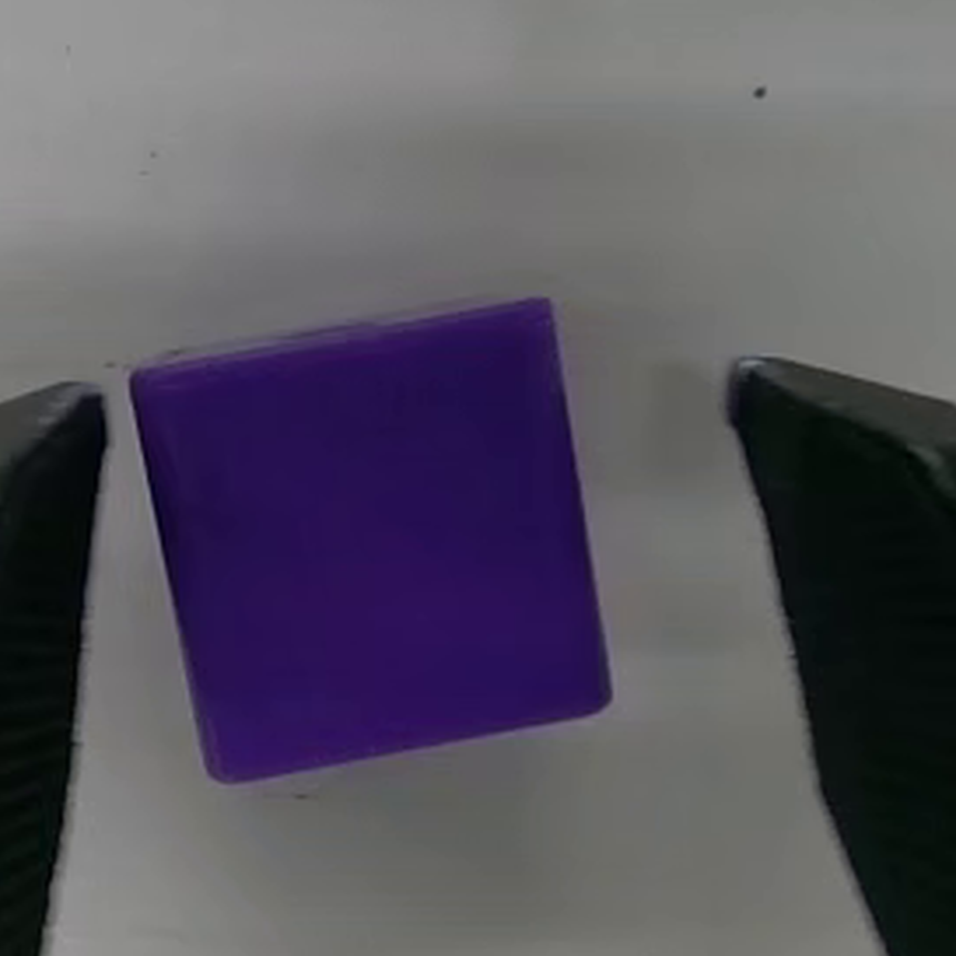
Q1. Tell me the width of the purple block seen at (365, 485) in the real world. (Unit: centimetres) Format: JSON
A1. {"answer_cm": 2.9}

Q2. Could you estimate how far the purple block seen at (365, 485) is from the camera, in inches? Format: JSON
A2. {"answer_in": 3.7}

